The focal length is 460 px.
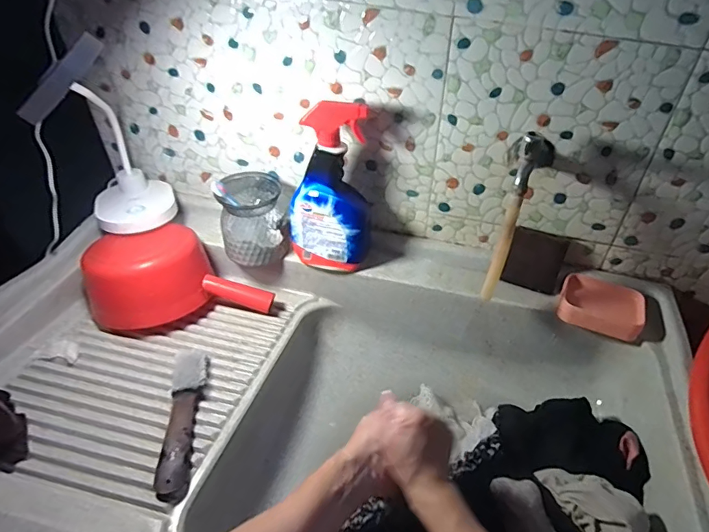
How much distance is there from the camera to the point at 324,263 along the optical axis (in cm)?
77.3

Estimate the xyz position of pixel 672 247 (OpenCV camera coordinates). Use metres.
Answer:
(0.500, -0.029, 0.663)

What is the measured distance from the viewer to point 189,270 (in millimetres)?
744

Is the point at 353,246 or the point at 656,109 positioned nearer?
the point at 656,109

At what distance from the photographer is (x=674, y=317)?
25.79 inches

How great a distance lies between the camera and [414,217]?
0.775m

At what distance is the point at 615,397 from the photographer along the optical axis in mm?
706

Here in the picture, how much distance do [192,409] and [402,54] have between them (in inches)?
21.41

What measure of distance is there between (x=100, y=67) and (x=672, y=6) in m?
0.815

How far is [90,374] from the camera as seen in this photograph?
2.272 ft

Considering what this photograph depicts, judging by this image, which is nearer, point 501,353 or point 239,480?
point 239,480

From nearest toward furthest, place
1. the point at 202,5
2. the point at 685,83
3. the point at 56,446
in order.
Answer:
the point at 685,83
the point at 56,446
the point at 202,5

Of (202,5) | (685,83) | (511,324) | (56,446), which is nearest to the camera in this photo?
(685,83)

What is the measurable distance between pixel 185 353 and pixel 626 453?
24.98 inches

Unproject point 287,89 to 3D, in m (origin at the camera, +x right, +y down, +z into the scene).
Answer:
(-0.096, -0.265, 0.699)

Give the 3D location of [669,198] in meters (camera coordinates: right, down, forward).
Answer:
(0.461, -0.098, 0.616)

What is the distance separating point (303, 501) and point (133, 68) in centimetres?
68.2

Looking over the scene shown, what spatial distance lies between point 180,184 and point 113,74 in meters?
0.198

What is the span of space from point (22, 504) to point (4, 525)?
29mm

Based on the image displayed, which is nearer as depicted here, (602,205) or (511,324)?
(602,205)

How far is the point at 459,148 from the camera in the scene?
2.202 feet

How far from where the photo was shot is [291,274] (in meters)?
0.816

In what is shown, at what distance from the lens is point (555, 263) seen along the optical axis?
27.91 inches
